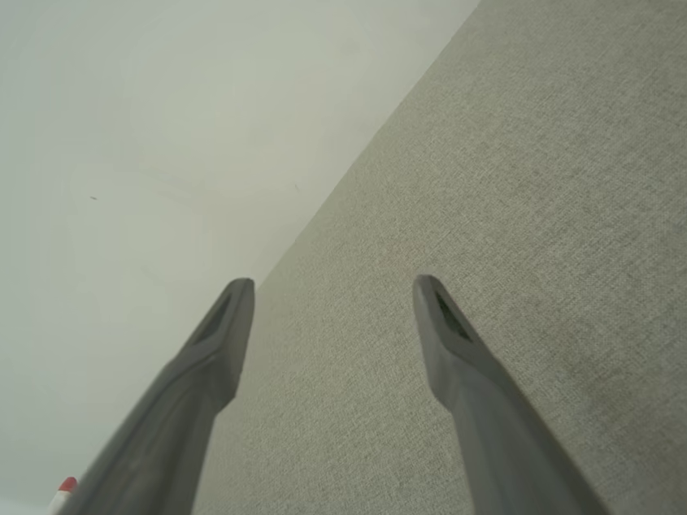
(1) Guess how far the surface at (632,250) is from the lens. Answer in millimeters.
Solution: 151 mm
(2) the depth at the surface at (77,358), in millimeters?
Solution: 775 mm
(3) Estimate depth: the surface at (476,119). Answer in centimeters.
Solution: 27.3 cm
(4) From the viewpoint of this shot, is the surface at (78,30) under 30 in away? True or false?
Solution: true
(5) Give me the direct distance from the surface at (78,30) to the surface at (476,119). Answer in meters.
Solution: 0.527 m
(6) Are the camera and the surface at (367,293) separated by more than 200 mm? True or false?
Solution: true
